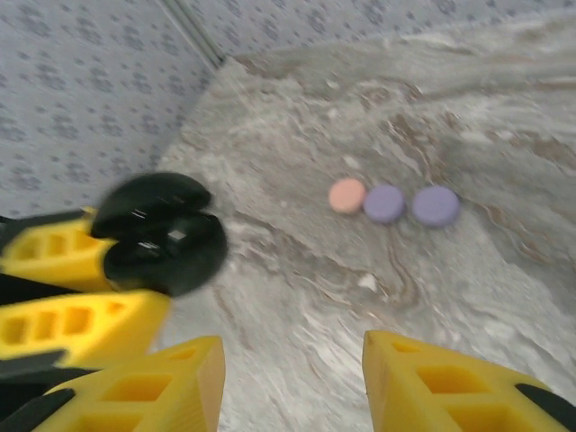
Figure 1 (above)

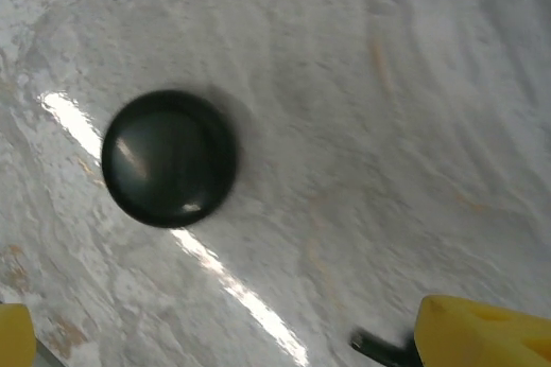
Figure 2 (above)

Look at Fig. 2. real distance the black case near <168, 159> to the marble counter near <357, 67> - 73 millimeters.
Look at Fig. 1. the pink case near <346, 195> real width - 49 millimeters.
